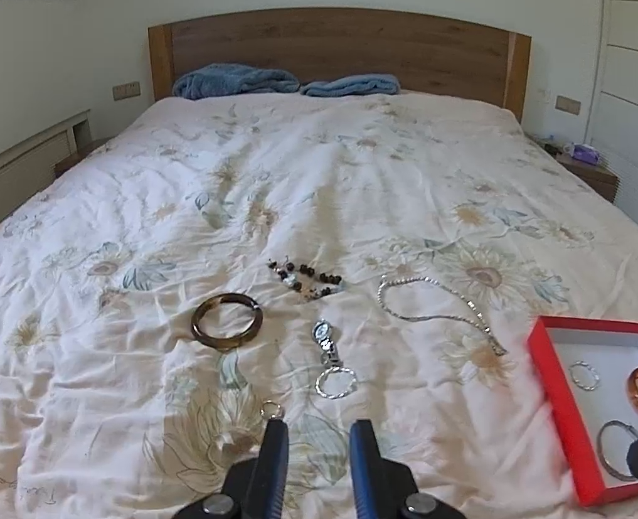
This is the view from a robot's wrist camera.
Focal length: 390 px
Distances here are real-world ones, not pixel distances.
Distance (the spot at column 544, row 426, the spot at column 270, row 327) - 29.4 centimeters
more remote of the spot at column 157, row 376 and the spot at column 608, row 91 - the spot at column 608, row 91
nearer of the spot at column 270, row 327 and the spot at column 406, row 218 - the spot at column 270, row 327
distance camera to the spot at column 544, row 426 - 28.7 centimeters
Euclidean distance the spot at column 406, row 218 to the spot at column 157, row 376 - 46.1 centimeters
